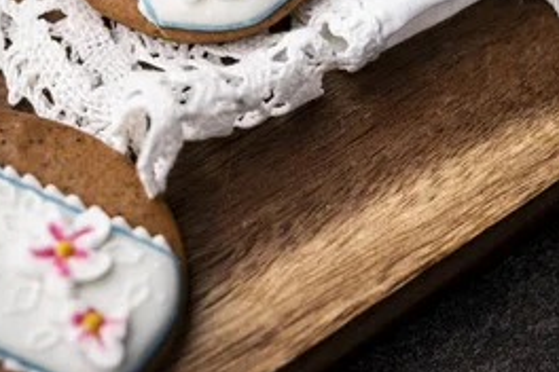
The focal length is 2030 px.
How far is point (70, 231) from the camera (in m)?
0.333
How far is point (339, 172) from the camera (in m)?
0.355
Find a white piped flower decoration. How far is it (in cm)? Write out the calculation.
Position in the image: (68, 248)
Opposite edges: (20, 267), (109, 233)
Span in pixels = √((109 − 20)² + (267 − 233)²) = 95 px
True span ≈ 1.5 cm
Distance from the camera = focal length × true span / span in pixels = 2030 × 1.5 / 95 = 32.1 cm
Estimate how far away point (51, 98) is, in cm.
35.7
